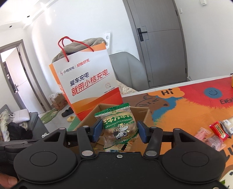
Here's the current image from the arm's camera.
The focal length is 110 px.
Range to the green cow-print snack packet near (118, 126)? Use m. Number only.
0.124
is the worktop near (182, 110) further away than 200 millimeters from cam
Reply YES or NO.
YES
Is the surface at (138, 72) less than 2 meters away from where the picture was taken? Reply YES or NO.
YES
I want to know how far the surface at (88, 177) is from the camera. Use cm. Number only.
3.8
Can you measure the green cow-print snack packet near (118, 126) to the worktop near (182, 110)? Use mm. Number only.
297
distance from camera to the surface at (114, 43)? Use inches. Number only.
65.8
